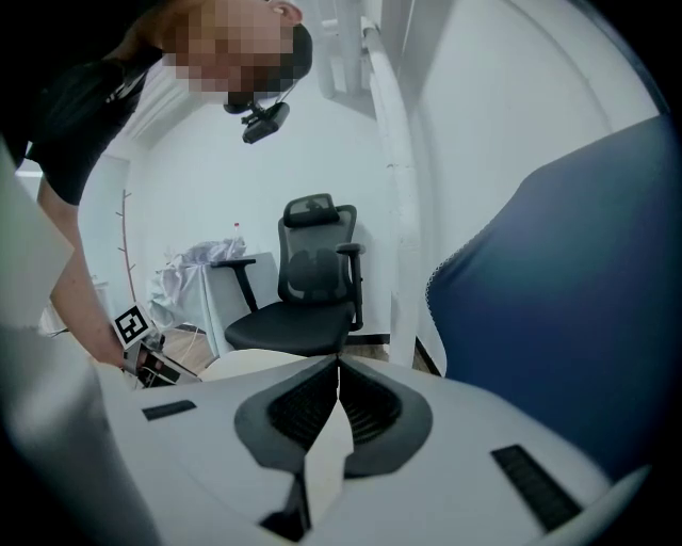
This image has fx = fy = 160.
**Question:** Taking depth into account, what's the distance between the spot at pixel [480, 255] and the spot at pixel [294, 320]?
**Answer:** Roughly 66.2 centimeters.

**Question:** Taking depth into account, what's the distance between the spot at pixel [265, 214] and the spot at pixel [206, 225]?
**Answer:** Roughly 63.1 centimeters.

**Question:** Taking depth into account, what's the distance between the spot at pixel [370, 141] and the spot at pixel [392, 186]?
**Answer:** Roughly 61.8 centimeters.

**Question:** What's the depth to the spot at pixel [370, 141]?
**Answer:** Roughly 90.6 centimeters.

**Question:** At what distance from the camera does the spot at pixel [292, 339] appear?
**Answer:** Roughly 50.9 centimeters.

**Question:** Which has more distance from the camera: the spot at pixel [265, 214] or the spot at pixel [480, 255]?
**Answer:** The spot at pixel [265, 214].

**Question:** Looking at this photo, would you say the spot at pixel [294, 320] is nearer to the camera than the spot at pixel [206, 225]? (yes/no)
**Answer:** Yes.

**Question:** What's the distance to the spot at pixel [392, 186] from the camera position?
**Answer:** Roughly 60.3 centimeters.

